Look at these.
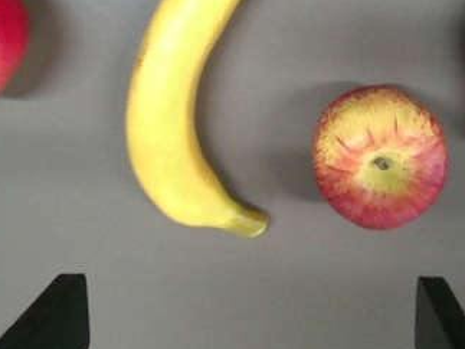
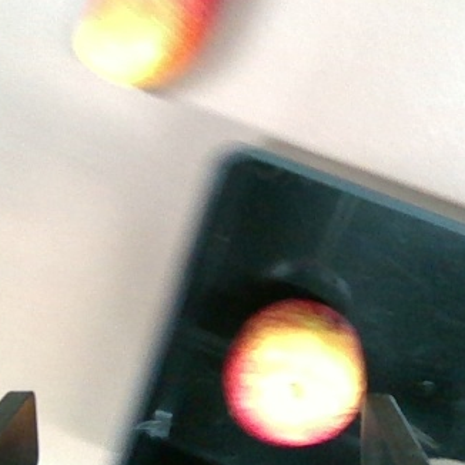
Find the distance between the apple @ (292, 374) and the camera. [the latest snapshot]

28.2cm

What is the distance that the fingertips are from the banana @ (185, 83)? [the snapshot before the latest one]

16.2cm

